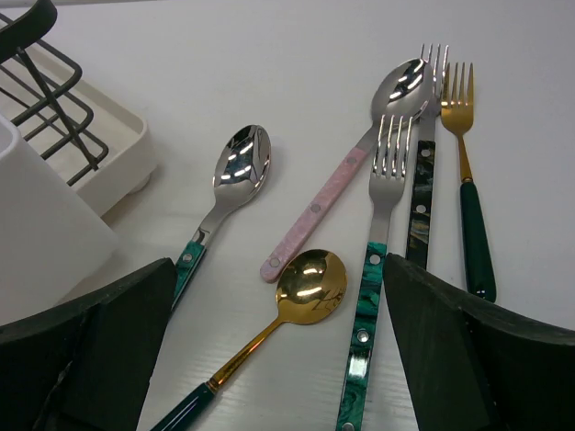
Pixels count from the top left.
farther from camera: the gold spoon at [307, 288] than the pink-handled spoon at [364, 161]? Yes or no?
No
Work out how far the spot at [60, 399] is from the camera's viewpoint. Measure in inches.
About 3.0 in.
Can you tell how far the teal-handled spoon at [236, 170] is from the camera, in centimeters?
24.8 cm or so.
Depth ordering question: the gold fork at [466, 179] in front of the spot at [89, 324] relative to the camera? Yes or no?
No
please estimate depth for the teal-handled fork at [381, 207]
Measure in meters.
It's about 0.242 m away.
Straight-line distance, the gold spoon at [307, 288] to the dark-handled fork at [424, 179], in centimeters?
The distance is about 11.2 cm.
